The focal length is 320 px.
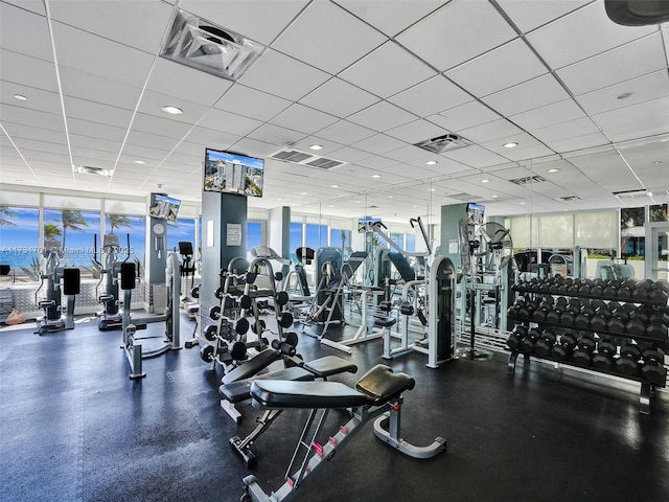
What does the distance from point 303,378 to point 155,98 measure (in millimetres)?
2928

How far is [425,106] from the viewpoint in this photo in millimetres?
3232

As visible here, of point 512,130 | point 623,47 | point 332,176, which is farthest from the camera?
point 332,176

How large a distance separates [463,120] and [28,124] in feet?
16.5

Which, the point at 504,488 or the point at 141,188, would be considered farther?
the point at 141,188

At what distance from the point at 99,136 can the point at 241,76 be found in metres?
2.64

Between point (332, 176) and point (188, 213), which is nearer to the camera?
point (332, 176)

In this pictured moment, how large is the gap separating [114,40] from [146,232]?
22.6 ft

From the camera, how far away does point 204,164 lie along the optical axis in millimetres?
4523

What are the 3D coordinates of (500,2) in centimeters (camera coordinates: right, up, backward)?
(96, 143, -187)

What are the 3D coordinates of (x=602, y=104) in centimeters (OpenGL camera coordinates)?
(259, 142, -312)

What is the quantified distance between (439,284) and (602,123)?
2566mm

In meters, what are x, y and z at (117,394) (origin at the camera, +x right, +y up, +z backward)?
(-2.26, -1.50, -3.37)

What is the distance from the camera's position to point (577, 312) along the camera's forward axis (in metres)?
3.72

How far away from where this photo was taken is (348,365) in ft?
8.21

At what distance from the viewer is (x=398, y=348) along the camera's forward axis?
489 cm

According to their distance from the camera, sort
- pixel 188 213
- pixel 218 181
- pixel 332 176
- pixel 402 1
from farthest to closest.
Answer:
pixel 188 213
pixel 332 176
pixel 218 181
pixel 402 1

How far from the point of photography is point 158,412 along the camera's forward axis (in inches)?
118

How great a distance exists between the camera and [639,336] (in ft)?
10.7

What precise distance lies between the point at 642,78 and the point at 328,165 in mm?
3900

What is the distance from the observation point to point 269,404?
157 cm

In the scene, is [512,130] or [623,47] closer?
[623,47]

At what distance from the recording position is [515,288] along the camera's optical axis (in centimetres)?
424
